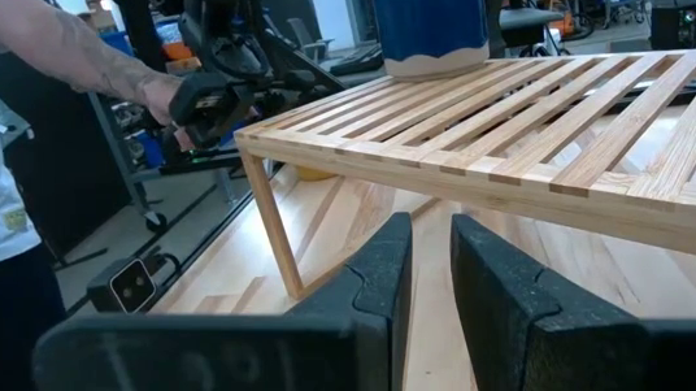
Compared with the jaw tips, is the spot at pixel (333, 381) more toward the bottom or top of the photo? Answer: Bottom.
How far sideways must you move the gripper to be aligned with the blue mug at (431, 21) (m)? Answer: 0.027 m to the right.
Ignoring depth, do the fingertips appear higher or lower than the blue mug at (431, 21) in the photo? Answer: Lower.
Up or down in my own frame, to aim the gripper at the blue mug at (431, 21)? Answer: Up.
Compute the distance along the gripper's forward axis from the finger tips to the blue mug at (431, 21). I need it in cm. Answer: 31.0 cm.
